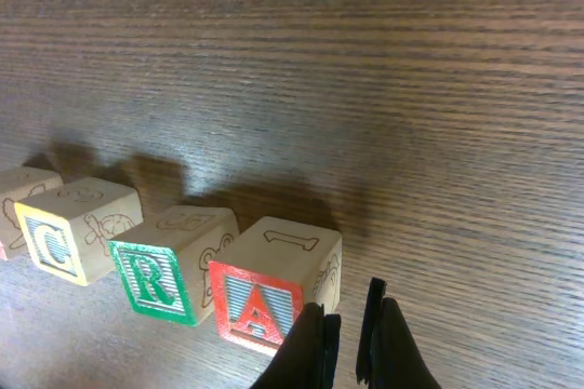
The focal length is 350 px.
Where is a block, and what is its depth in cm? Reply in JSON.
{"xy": [163, 252], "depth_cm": 10.7}
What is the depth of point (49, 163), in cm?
16.2
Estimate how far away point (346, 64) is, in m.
0.10
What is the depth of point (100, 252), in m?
0.13
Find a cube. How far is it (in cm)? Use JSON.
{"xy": [277, 269], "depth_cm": 9.8}
